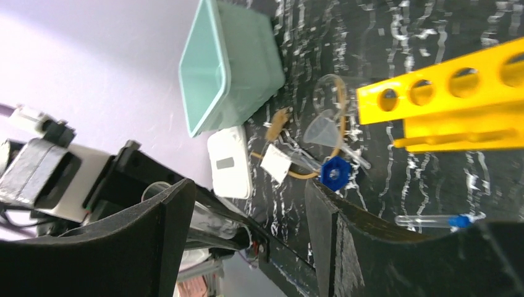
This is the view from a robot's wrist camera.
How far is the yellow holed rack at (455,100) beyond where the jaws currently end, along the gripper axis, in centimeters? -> 7.5 centimeters
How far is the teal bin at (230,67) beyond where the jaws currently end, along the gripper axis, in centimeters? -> 32.1 centimeters
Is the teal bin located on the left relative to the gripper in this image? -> yep
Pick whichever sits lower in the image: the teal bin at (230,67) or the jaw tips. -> the jaw tips
